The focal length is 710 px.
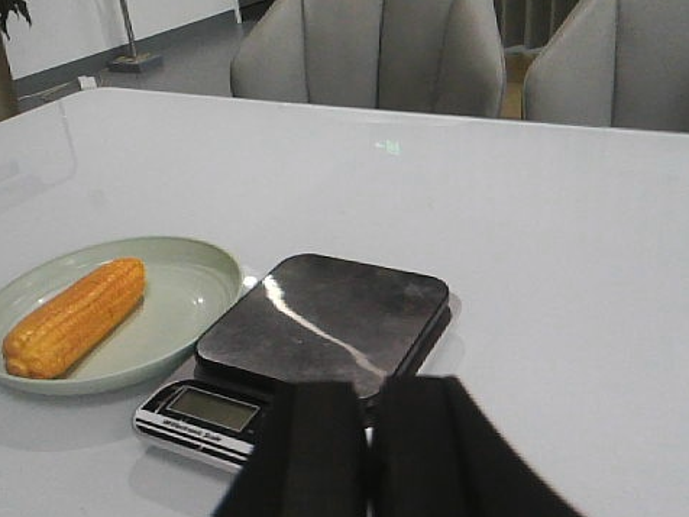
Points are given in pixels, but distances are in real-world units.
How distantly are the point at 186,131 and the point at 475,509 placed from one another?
939 millimetres

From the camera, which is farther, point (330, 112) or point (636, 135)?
point (330, 112)

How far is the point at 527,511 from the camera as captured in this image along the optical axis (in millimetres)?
77

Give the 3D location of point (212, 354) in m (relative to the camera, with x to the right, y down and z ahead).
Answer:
(-0.084, 0.060, 0.455)

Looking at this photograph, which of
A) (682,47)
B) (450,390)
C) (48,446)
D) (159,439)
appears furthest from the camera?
(682,47)

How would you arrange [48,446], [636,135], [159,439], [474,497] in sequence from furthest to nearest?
1. [636,135]
2. [48,446]
3. [159,439]
4. [474,497]

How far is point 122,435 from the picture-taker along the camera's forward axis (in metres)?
0.46

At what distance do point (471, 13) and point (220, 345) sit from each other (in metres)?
0.86

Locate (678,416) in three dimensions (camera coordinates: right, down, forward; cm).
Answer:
(20.1, 9.5, 43.4)

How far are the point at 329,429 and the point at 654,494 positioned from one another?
349 millimetres

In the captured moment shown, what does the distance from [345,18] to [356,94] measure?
136mm

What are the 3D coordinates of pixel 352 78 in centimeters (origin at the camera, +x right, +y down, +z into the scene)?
(1.5, -32.9, 129.8)

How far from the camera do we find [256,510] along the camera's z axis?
8.1 centimetres

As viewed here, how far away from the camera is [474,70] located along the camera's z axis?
3.673ft

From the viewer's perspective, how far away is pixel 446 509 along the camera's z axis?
82 mm

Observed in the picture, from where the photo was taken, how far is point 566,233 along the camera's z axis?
0.64 m

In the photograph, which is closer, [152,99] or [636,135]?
[636,135]

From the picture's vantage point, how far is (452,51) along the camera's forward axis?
116.3 cm

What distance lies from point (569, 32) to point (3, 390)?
92.8cm

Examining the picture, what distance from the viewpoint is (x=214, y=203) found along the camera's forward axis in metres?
0.75

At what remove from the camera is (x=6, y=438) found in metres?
0.46

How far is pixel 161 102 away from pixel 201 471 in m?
0.79

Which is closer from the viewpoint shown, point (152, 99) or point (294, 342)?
point (294, 342)
